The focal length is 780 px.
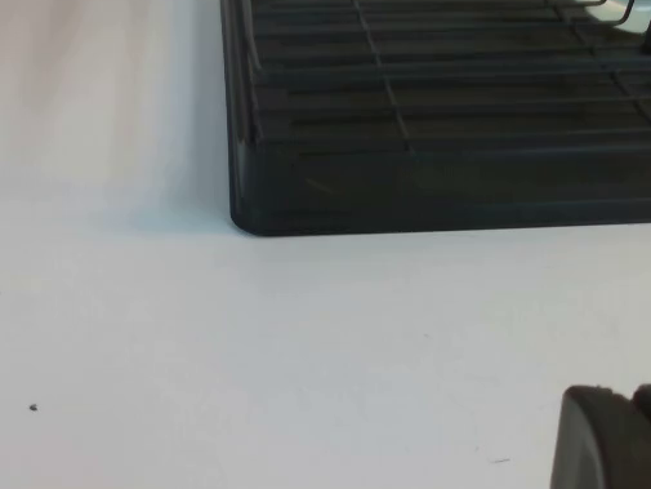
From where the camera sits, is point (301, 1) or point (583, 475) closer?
point (583, 475)

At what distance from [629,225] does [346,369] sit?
167mm

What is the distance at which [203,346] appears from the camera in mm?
315

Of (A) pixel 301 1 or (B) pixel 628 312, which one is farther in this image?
(A) pixel 301 1

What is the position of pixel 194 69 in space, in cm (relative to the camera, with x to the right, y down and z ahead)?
(-8.3, -11.1, 50.0)

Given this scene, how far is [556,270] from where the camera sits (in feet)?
1.16

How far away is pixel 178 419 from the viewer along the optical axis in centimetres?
28.5

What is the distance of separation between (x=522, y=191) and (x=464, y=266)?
0.161ft

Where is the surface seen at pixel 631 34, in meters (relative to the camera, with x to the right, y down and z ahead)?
(0.195, -0.134, 0.511)

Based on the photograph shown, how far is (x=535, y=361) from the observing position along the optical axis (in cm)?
30.8

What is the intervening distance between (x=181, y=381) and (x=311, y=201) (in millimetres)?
107

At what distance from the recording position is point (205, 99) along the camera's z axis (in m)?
0.47

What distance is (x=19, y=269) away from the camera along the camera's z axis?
351 mm

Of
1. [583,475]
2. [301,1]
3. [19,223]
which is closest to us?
[583,475]

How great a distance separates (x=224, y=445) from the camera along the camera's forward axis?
0.28 m

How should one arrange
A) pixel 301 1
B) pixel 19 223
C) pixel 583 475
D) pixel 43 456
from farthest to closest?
pixel 301 1
pixel 19 223
pixel 43 456
pixel 583 475

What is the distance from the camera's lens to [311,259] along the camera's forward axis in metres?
0.36

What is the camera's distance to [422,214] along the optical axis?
0.37 m

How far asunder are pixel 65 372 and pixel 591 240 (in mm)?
241

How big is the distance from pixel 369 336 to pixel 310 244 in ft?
0.21

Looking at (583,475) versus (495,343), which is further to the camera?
(495,343)

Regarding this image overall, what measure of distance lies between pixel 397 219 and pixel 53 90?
236 millimetres

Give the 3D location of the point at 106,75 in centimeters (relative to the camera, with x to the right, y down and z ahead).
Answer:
(-13.5, -10.4, 48.9)
